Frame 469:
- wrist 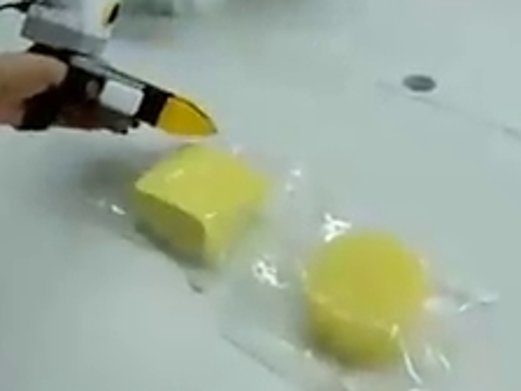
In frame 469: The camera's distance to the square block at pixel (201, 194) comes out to 0.36 m.
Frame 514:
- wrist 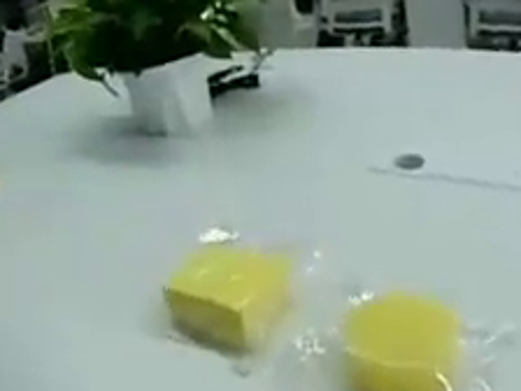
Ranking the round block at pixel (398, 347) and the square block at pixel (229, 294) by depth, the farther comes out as the square block.
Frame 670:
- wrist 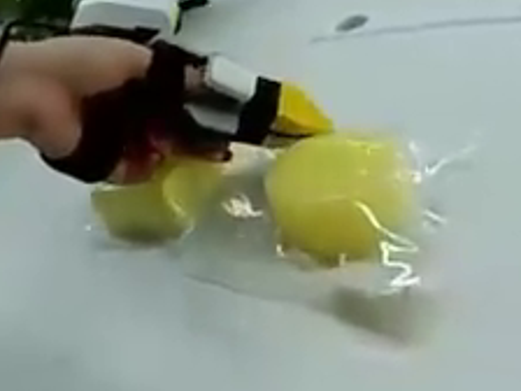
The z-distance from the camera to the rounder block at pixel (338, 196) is 0.25 m.
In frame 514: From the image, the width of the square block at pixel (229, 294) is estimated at 0.10 m.
